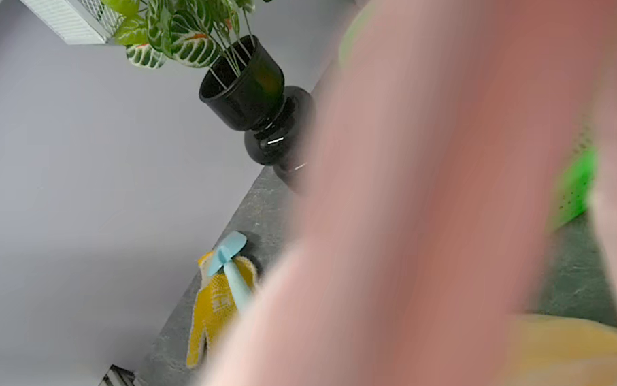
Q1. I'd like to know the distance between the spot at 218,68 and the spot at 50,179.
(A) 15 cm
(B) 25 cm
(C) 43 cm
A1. B

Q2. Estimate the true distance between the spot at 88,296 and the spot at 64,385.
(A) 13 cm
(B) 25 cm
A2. A

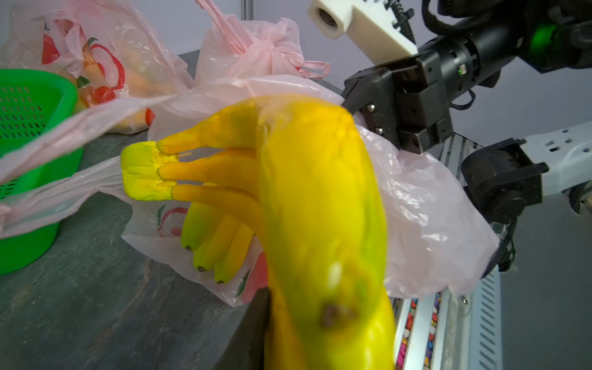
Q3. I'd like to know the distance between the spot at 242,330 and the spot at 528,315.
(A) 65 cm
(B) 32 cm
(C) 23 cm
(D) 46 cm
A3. D

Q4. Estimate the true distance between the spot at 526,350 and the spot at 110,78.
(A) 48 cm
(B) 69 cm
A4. B

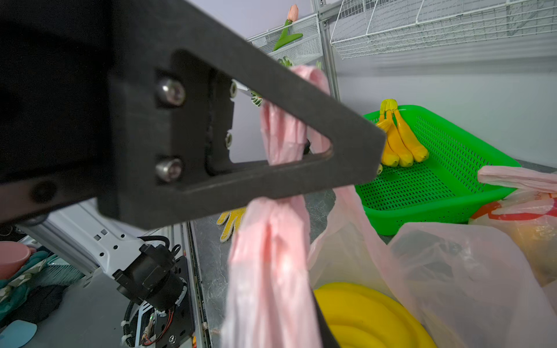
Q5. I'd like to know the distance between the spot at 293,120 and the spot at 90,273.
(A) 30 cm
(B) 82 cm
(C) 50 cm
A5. B

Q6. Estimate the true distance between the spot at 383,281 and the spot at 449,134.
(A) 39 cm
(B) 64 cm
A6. A

